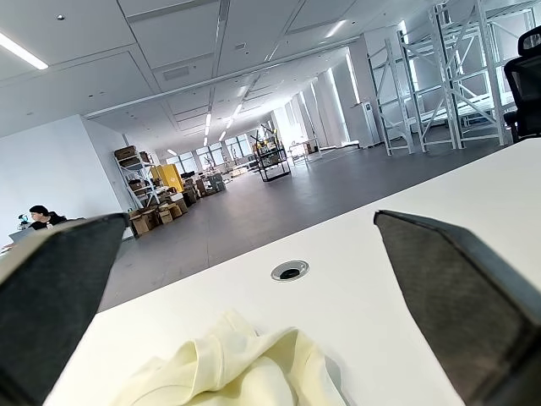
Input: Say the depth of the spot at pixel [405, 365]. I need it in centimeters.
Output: I'd say 20.3 centimeters.
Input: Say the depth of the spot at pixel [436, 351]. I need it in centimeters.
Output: I'd say 6.6 centimeters.
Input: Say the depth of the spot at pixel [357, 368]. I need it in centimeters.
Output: I'd say 21.3 centimeters.
